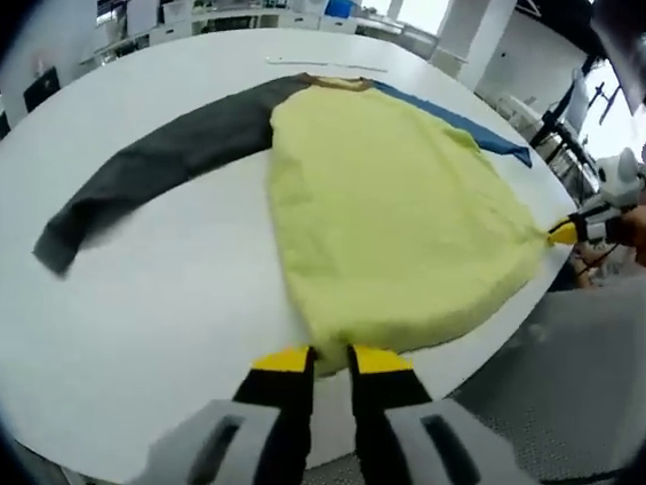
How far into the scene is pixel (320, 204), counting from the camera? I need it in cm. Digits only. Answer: 19.5
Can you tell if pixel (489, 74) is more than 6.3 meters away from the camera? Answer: No
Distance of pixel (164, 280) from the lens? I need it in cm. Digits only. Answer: 14.2
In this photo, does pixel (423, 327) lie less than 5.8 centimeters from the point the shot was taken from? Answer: No
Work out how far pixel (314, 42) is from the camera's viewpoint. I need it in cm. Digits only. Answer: 57.1
